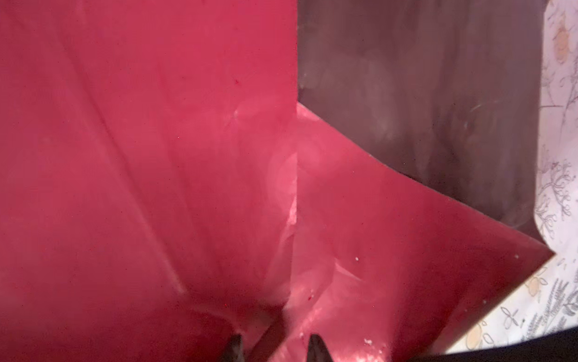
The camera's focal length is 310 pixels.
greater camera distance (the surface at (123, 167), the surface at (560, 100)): The surface at (560, 100)
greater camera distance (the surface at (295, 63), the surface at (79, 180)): The surface at (295, 63)
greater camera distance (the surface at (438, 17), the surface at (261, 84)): The surface at (438, 17)
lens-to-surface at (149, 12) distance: 7.0 cm
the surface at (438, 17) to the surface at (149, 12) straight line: 11.3 cm
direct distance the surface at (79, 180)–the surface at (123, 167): 0.9 cm
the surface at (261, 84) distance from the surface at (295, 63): 1.3 cm
